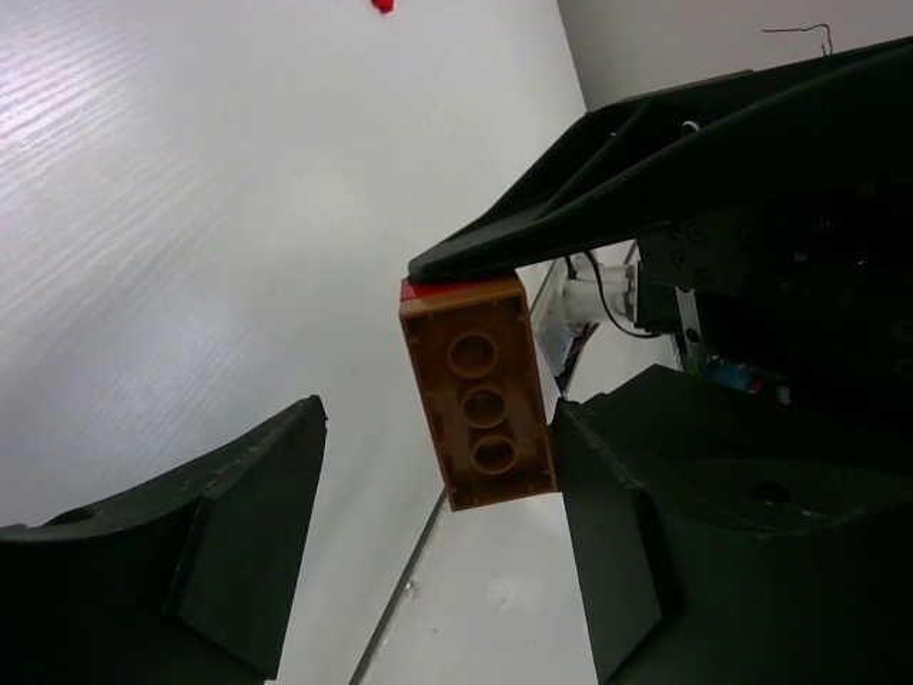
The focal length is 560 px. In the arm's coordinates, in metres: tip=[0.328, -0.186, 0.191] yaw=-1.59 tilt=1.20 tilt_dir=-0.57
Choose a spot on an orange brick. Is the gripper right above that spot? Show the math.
Orange brick: at (480, 394)
Going straight down, the gripper lands at: (436, 412)
Offset right in the picture ≈ 0.010 m
Offset up in the picture ≈ 0.005 m
Picture right, in the arm's axes = (cos(yaw), sin(yaw)) = (cos(-1.59), sin(-1.59)) = (-0.019, -1.000)
Picture up, in the arm's axes = (-sin(yaw), cos(yaw)) = (1.000, -0.019)
Move = offset right × picture right + offset up × picture up = 0.010 × (-0.019, -1.000) + 0.005 × (1.000, -0.019) = (0.005, -0.010) m
Target = tip + move = (0.328, -0.186) + (0.005, -0.010) = (0.333, -0.196) m
Length of the move = √(0.005² + (-0.010)²) = 0.011 m
Lined up (within 0.02 m)? 0.011 < 0.02, so yes
